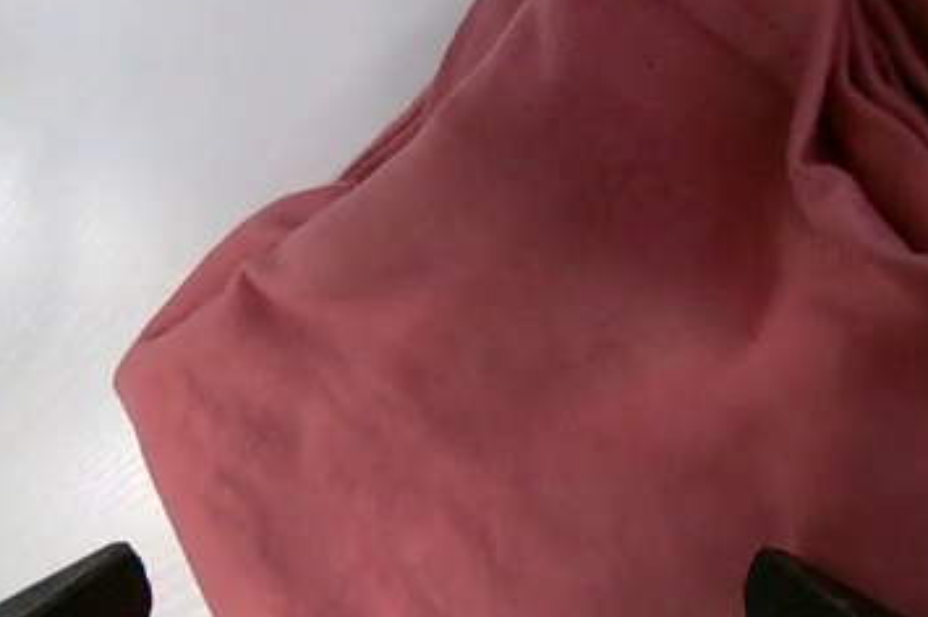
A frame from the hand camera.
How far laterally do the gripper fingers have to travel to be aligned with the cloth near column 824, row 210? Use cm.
Roughly 5.0 cm right for the cloth near column 824, row 210.

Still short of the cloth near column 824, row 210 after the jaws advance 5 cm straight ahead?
Nope

